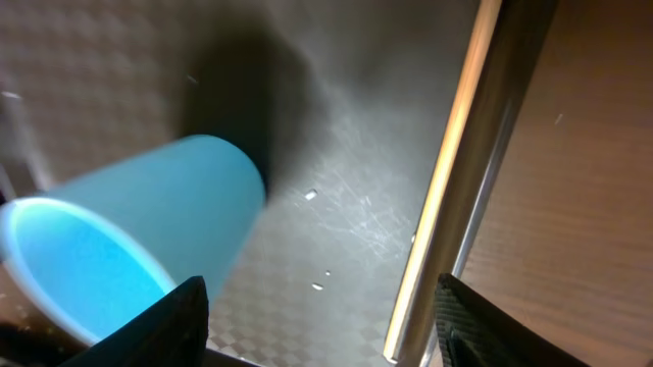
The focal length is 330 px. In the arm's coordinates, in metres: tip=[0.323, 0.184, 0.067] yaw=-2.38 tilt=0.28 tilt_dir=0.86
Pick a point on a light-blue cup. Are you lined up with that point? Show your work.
Light-blue cup: at (144, 225)
Spot straight below the gripper: (366, 189)
Offset right in the image ≈ -0.058 m
Offset up in the image ≈ 0.014 m, ignoring height (the point only appears below the landing spot because of the viewpoint)
Image right, in the arm's axes = (cos(yaw), sin(yaw)) = (cos(-2.38), sin(-2.38)) = (-0.724, -0.690)
Image up, in the arm's axes = (-sin(yaw), cos(yaw)) = (0.690, -0.724)
Move = offset right × image right + offset up × image up = -0.058 × (-0.724, -0.690) + 0.014 × (0.690, -0.724) = (0.052, 0.030) m
Goal = tip + move = (0.323, 0.184) + (0.052, 0.030) = (0.375, 0.214) m
Length of the move = √(0.052² + 0.030²) = 0.060 m
Lined up (within 0.02 m)? 0.060 ≥ 0.02, so no
